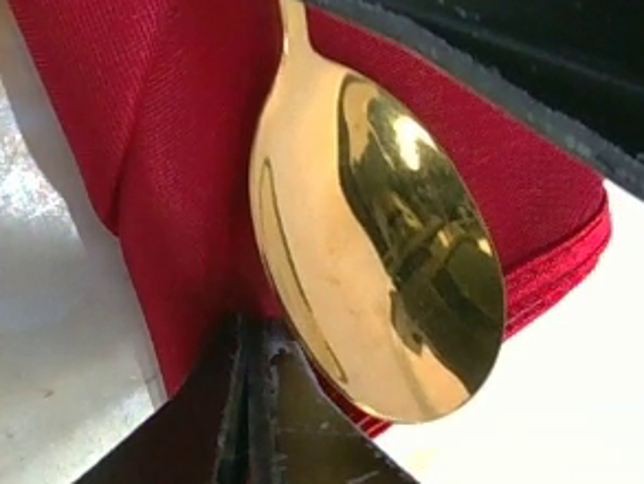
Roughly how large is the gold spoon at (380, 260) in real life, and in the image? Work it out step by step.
True span ≈ 5.5 cm
Opposite edges: (282, 63), (454, 407)
Span in the image = sqrt((454 - 282)^2 + (407 - 63)^2) = 385 px
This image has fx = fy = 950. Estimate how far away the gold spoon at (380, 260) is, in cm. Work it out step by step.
Depth = focal length * true span / span in the image = 950 * 5.5 / 385 = 13.6 cm
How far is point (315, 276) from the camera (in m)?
0.134
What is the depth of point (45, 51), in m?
0.116
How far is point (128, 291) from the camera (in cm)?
14.3
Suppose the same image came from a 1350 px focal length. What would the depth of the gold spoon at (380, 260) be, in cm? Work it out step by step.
Depth = focal length * true span / span in the image = 1350 * 5.5 / 385 = 19.3 cm
